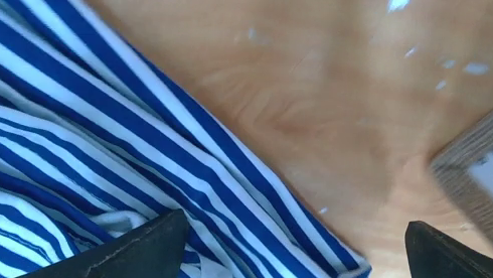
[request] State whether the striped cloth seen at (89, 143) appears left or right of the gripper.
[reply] Left, judging by the image.
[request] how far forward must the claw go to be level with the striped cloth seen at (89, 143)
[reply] Around 0.7 centimeters to go.
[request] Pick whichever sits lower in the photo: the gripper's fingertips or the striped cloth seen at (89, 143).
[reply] In the photo, the gripper's fingertips appear lower than the striped cloth seen at (89, 143).
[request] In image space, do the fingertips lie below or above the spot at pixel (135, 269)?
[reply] In the frame, the fingertips are above the spot at pixel (135, 269).
